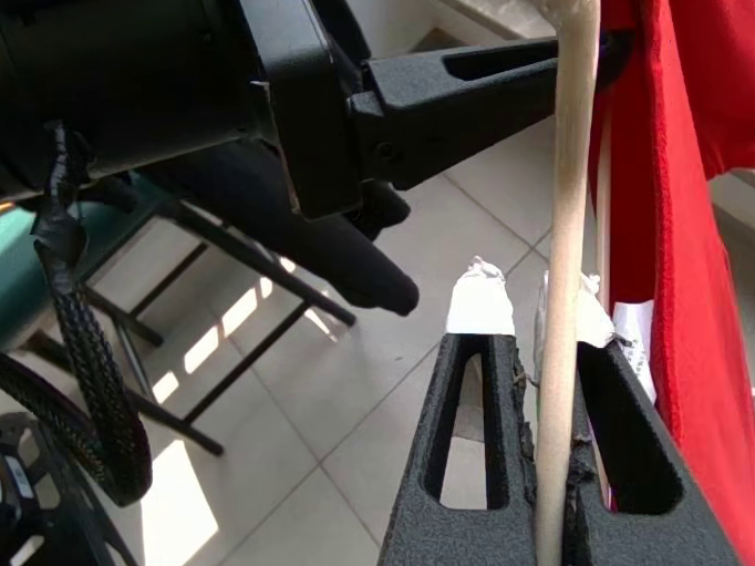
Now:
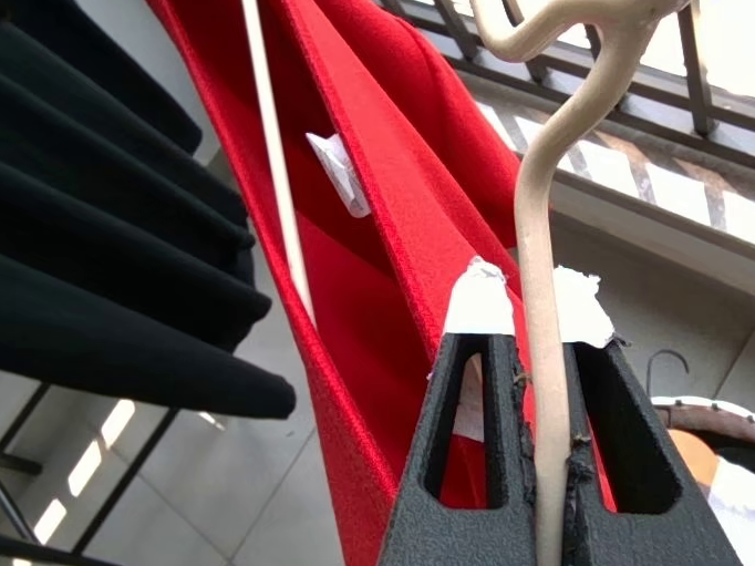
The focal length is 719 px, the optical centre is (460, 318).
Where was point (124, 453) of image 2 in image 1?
[240, 345]
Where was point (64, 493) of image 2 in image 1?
[179, 368]
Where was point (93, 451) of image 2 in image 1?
[212, 336]
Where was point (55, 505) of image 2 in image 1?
[169, 377]
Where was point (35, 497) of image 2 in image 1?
[154, 365]
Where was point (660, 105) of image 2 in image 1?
out of view
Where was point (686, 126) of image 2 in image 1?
out of view
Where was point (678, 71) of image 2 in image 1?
out of view
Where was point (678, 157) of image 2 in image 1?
out of view
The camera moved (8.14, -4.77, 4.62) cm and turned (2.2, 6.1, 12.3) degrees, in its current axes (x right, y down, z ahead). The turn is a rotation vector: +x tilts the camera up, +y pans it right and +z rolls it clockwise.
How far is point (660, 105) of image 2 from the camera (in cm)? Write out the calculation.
Match in image 1: out of view, so can't triangulate
Depth by eye ≈ 98.3 cm
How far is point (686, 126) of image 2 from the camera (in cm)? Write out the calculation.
Match in image 1: out of view, so can't triangulate
Depth by eye ≈ 95.4 cm
